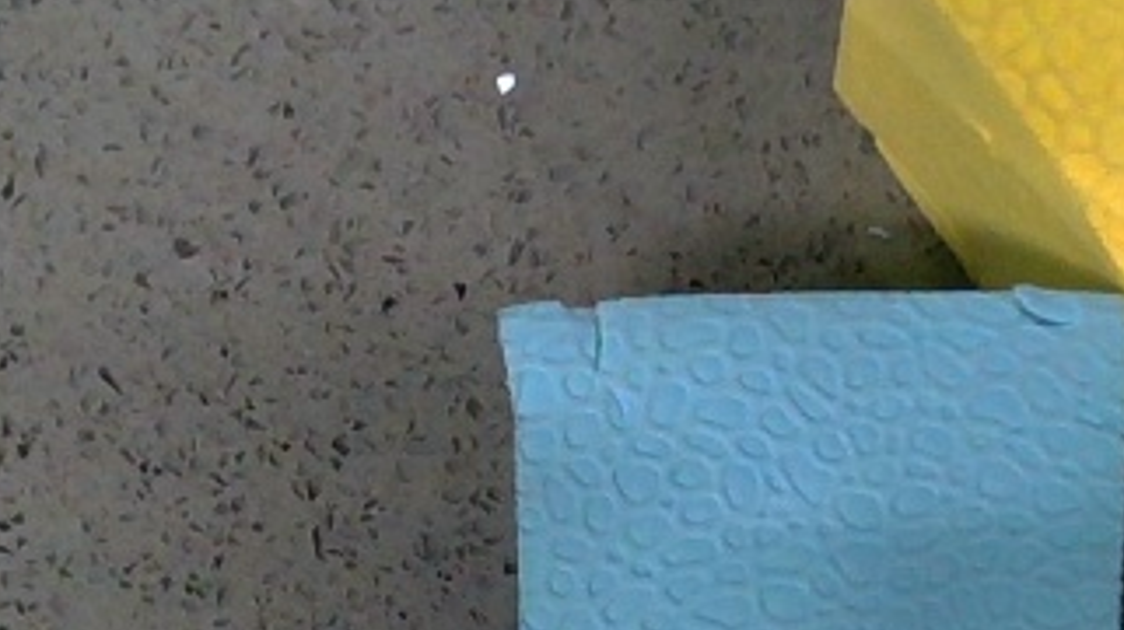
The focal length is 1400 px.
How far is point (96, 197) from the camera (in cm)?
19.5
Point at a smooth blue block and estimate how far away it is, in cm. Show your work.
Location: (821, 516)
Opposite edges: (523, 609), (1118, 609)
Size in the image = 1118 - 523 = 595 px
True size ≈ 5.4 cm
Distance = focal length × true size / size in the image = 1400 × 5.4 / 595 = 12.7 cm
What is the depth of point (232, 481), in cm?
19.2
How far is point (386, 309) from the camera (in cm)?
19.1
